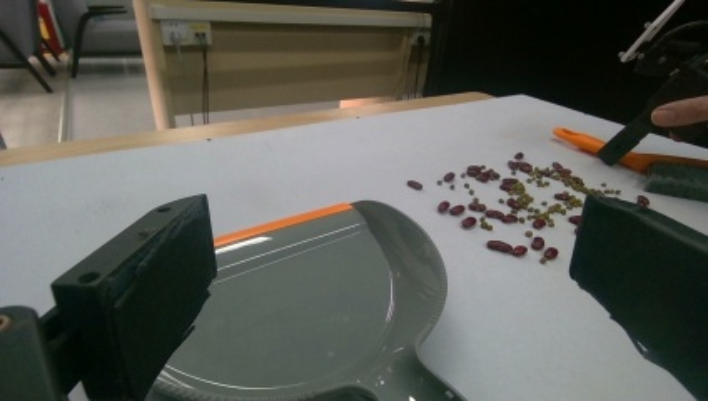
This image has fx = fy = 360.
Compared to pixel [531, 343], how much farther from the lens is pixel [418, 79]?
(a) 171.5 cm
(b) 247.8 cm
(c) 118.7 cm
a
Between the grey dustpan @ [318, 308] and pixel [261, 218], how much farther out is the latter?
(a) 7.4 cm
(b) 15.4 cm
a
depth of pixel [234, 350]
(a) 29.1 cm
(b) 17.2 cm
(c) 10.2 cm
b
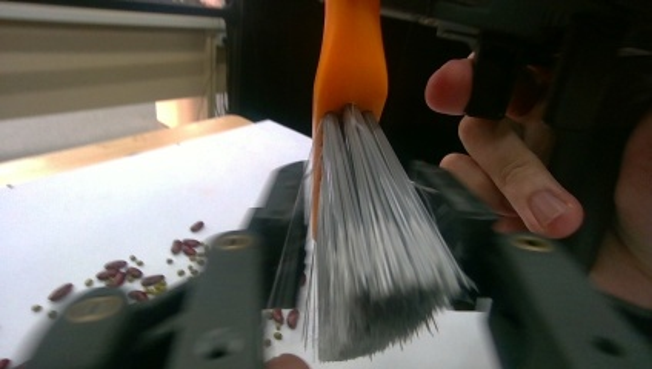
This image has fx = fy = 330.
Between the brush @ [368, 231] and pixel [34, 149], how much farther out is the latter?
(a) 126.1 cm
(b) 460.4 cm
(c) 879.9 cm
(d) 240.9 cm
a
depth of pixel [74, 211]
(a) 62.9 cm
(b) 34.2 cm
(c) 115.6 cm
b
